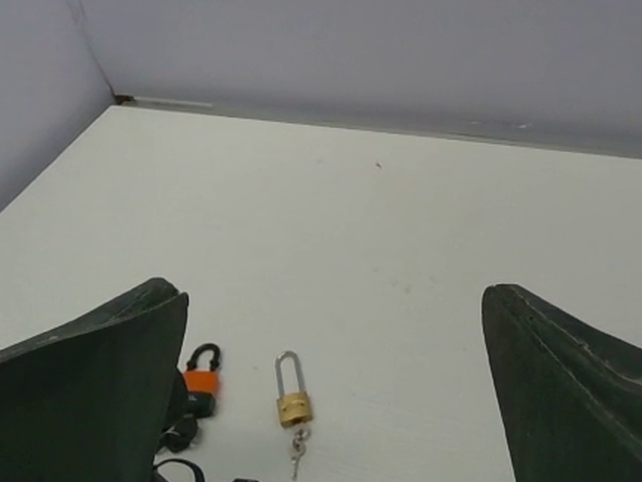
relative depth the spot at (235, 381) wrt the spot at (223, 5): -0.22 m
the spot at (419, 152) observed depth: 0.77 m
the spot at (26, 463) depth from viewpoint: 0.08 m
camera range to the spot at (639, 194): 0.65 m
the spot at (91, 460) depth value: 0.10 m
